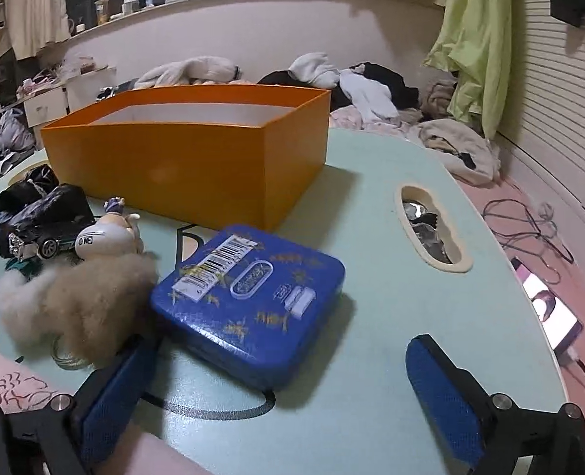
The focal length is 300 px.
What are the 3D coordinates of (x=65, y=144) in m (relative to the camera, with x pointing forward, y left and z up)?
(0.183, 0.183, 0.079)

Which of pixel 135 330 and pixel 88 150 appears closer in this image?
pixel 135 330

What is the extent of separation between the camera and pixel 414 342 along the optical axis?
102 mm

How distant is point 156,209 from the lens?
19.0cm

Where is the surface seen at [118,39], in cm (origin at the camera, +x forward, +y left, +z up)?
(120.1, 96.4, 114.5)

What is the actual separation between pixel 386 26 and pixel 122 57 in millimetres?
1404

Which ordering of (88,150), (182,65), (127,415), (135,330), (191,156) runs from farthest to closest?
(182,65), (88,150), (191,156), (135,330), (127,415)

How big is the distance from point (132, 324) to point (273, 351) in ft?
0.179

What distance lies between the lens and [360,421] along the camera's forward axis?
0.296 ft

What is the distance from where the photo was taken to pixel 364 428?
3.45 inches

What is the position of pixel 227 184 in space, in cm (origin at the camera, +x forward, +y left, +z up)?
(15.6, 3.4, 2.9)

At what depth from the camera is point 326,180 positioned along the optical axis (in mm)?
239

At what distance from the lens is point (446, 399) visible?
0.238ft

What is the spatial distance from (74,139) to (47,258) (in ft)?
0.387

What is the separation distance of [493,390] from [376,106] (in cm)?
105.2

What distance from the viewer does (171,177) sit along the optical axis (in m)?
0.166

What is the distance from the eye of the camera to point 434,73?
103.1 cm

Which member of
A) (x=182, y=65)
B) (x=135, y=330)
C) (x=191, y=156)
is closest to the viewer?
(x=135, y=330)

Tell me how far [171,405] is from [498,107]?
3.312 ft

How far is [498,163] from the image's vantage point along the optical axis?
71.8 centimetres

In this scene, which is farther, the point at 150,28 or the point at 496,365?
the point at 150,28

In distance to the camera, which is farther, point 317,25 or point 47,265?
point 317,25

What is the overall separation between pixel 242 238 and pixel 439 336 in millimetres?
103
